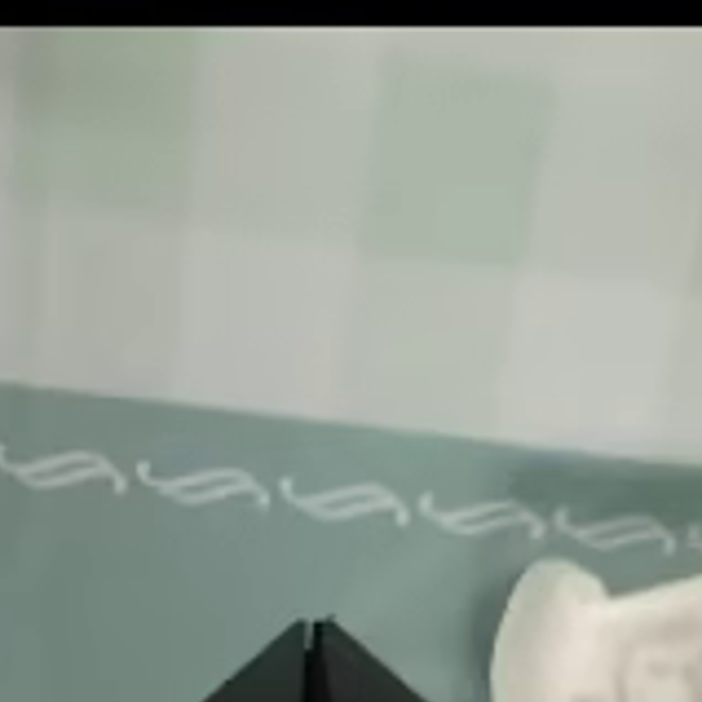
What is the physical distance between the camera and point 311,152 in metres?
0.256

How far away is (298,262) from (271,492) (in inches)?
2.41

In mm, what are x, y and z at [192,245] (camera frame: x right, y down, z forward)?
(-40, -27, 257)

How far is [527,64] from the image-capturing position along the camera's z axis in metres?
0.259

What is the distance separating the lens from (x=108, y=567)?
10.52 inches

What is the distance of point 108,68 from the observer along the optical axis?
246 millimetres

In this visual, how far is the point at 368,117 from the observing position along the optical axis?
0.841 feet

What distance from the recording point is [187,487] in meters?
0.264

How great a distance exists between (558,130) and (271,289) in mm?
82

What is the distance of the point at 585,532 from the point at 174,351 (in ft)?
0.403

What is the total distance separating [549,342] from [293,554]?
8.9 centimetres

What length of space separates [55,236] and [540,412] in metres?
0.134

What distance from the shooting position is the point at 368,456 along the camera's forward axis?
0.888 ft

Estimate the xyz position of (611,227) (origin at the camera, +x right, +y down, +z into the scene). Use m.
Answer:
(0.067, -0.031, 0.268)

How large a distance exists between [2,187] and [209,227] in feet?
0.167

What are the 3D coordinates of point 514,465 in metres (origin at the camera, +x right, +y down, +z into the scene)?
(0.044, 0.031, 0.276)

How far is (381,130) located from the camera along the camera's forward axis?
0.257m

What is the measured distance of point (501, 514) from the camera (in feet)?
0.908
